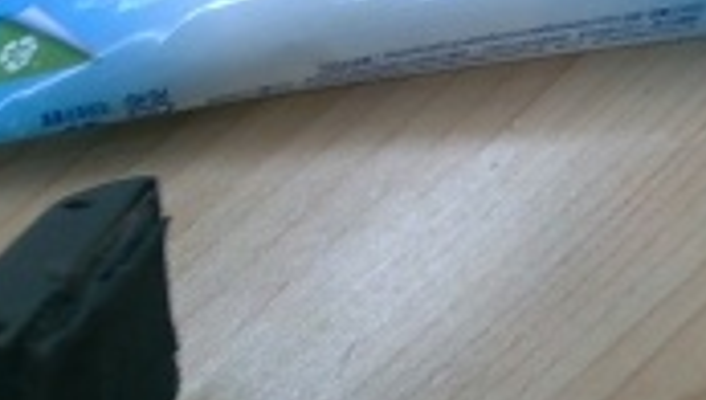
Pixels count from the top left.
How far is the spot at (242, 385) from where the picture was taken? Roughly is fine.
around 0.13 meters
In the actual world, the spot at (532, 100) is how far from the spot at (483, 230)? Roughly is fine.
around 0.03 meters
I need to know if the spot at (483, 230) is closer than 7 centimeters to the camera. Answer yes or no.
no
